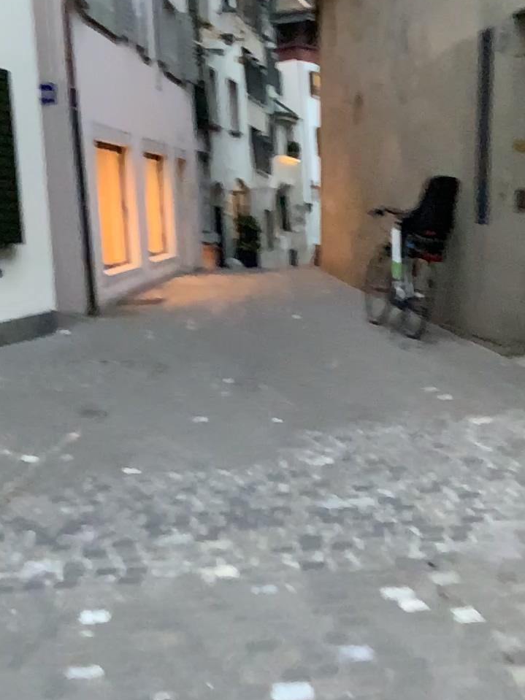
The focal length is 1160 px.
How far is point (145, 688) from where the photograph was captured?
318 cm

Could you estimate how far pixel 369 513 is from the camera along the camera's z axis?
4.71 meters

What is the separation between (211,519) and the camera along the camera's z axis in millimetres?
4860

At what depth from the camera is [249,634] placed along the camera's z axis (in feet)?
11.5

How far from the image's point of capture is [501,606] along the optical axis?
3527mm

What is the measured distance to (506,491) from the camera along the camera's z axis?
4.82 m

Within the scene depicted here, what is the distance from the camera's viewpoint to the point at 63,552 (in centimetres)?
456
